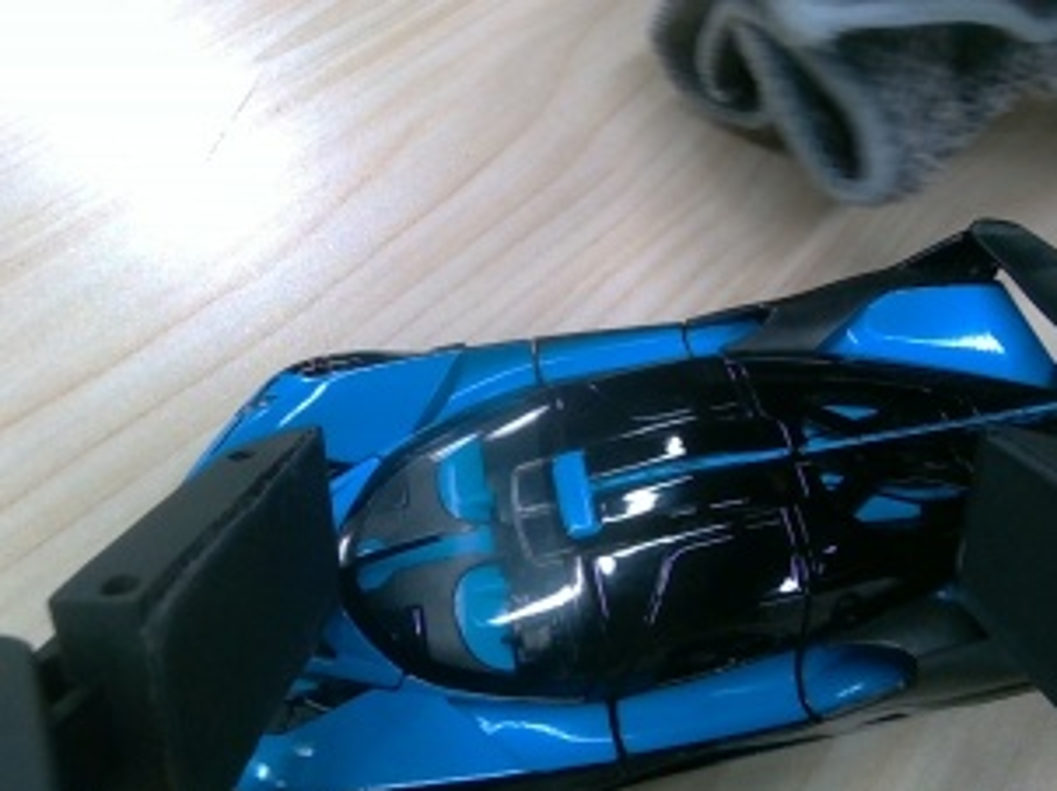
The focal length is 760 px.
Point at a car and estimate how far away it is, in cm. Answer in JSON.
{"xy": [649, 505], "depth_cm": 9.4}
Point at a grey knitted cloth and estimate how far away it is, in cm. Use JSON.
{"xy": [876, 78], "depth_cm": 12.9}
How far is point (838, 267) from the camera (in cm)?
16.0
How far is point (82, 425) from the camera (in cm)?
13.4
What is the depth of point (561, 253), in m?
0.159
